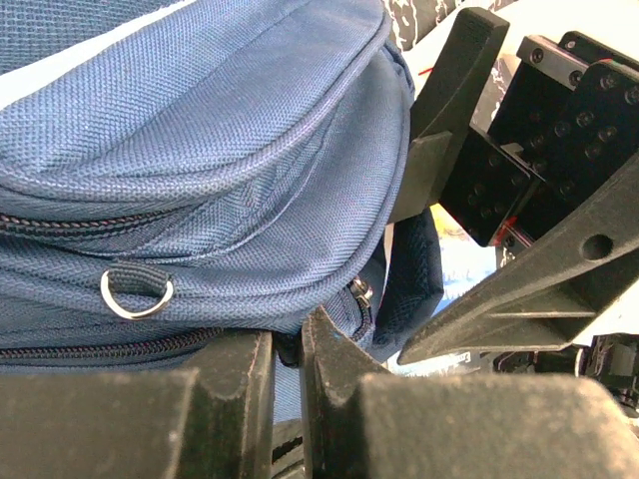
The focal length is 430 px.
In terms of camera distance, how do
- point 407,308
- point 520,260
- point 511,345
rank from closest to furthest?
1. point 520,260
2. point 511,345
3. point 407,308

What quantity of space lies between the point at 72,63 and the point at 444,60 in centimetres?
15.9

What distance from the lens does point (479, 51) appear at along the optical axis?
183mm

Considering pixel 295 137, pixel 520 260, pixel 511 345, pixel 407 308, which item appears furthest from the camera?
pixel 407 308

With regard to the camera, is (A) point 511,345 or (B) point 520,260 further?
(A) point 511,345

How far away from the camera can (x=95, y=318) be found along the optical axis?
0.099m

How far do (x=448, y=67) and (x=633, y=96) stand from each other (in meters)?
0.070

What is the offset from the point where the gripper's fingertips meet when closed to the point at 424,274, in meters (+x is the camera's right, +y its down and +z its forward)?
(0.067, 0.000, 0.083)

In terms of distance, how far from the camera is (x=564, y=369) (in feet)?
1.859

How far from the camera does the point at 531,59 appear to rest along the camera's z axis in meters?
0.187

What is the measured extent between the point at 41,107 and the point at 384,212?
0.094 metres

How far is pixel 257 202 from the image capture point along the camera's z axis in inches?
4.09

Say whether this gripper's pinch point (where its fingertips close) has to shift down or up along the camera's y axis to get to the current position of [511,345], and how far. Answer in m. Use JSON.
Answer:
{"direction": "down", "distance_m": 0.025}

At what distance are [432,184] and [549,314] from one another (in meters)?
0.085

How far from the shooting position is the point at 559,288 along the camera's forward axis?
0.177 meters

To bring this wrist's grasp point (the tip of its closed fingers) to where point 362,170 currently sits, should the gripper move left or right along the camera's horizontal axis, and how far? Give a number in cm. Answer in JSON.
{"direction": "right", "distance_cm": 2.5}

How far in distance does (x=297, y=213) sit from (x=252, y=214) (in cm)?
1.6

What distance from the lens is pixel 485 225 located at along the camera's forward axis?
0.221 metres

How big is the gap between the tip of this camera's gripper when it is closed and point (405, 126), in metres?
0.081

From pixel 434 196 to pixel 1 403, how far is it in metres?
0.228

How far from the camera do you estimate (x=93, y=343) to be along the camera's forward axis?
106 mm

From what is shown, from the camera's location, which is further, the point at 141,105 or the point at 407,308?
the point at 407,308

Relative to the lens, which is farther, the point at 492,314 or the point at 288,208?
the point at 492,314

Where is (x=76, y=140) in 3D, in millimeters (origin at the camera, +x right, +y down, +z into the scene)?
(-45, -18, 77)

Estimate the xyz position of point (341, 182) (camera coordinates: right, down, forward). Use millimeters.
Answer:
(7, -17, 130)

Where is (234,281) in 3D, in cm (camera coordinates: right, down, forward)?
(-1.9, 0.9, 9.4)

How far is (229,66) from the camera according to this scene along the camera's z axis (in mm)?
113
